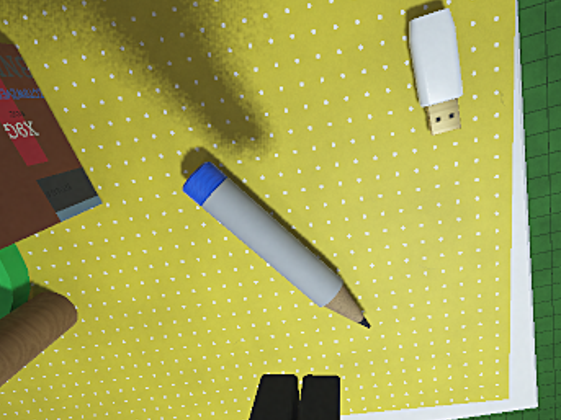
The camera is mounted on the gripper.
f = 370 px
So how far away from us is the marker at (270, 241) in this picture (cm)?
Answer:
17 cm
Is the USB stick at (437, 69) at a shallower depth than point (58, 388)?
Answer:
yes
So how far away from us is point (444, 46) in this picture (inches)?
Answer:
6 in
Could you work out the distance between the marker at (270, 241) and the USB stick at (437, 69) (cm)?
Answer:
10 cm
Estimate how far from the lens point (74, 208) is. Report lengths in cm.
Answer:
18 cm
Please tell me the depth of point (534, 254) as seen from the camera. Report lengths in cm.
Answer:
76 cm
